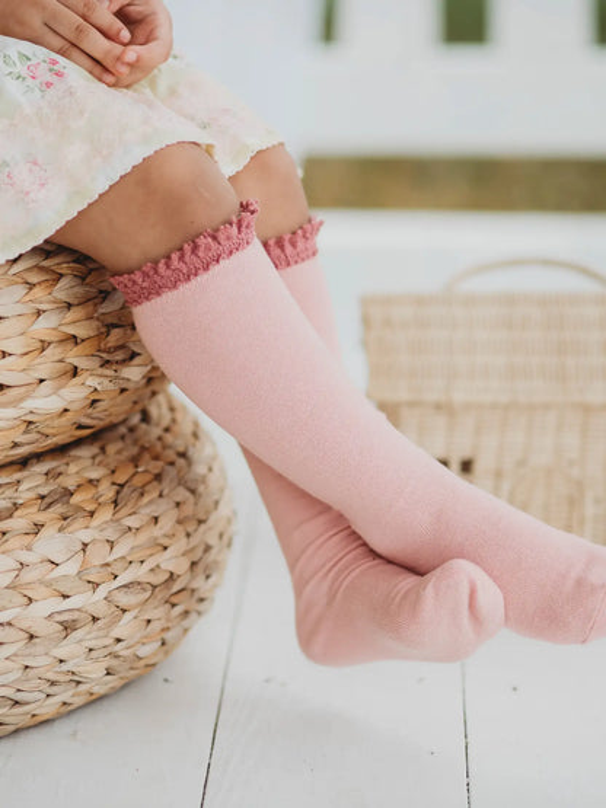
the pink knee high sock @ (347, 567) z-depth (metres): 1.3
